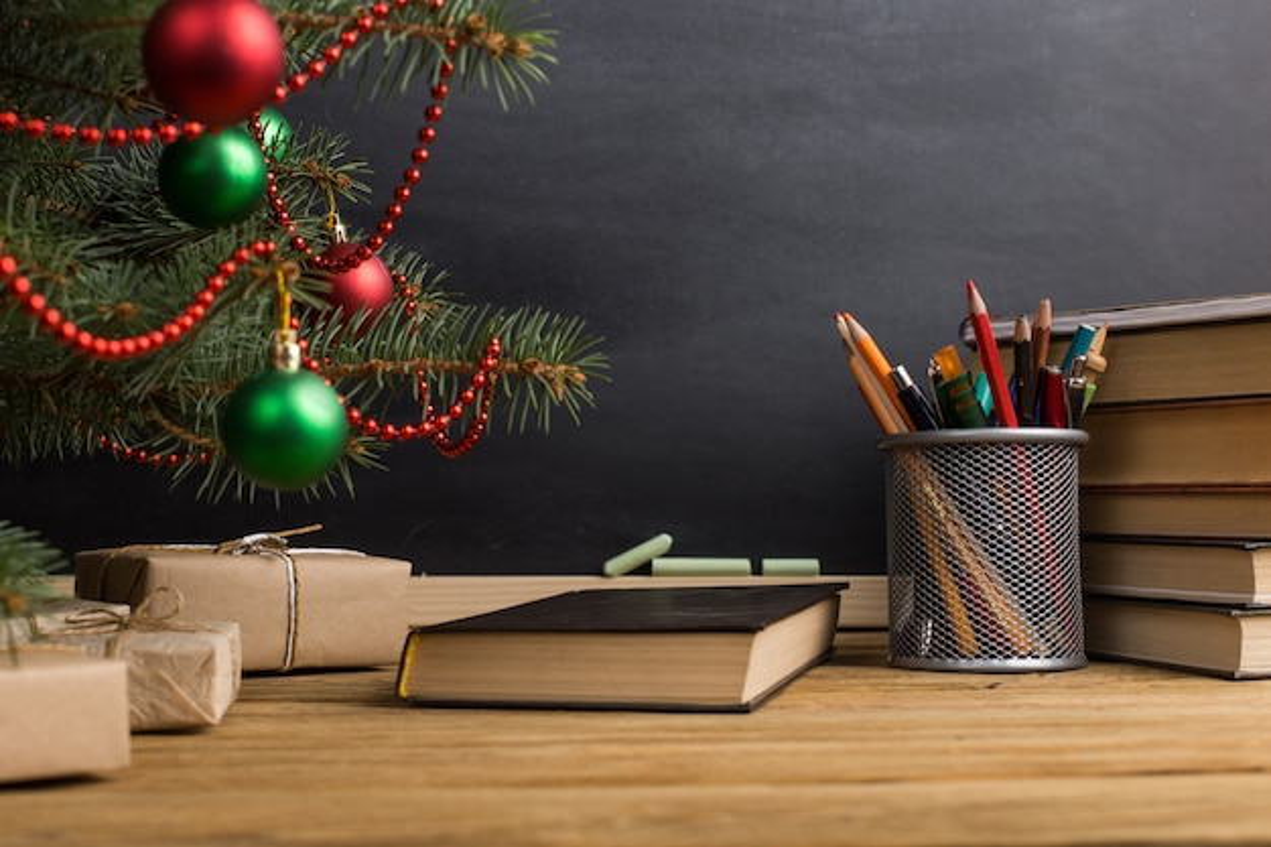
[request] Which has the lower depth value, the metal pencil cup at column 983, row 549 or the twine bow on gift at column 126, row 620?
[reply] The twine bow on gift is in front.
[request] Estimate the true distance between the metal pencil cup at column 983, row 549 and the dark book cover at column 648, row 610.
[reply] Just about 164 millimetres.
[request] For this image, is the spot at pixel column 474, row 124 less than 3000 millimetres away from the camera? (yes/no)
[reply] yes
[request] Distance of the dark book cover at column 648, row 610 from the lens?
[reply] I'd say 899 millimetres.
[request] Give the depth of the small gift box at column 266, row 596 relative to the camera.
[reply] Depth: 953 millimetres.
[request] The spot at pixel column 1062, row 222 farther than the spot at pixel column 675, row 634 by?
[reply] The gap is 399 millimetres.
